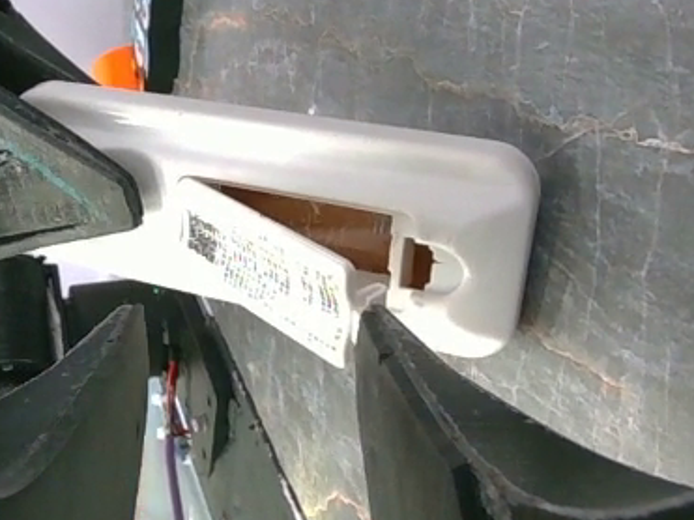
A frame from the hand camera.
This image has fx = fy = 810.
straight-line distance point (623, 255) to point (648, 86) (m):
0.032
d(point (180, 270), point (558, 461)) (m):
0.125
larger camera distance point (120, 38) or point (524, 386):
point (120, 38)
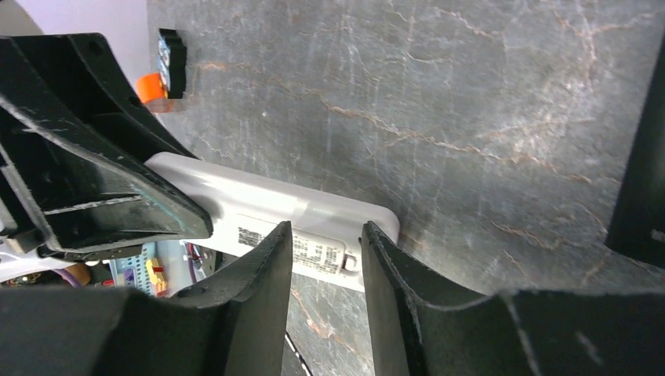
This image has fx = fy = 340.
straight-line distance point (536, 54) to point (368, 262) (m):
0.087
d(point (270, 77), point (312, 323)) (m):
0.183
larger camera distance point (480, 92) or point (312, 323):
point (312, 323)
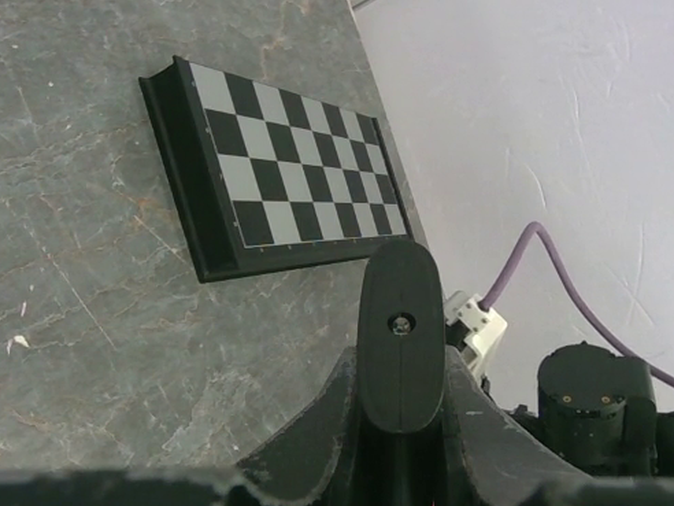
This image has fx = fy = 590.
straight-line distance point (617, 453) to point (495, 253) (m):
0.497
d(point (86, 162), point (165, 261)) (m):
0.078
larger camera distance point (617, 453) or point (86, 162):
point (86, 162)
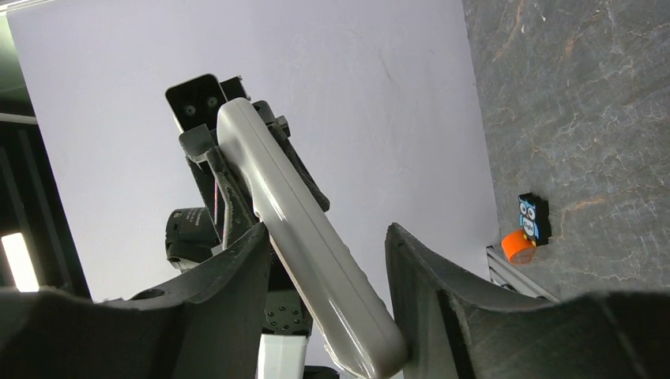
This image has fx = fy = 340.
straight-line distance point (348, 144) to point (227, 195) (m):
0.593
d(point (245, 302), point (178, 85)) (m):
0.213
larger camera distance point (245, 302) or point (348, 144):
point (348, 144)
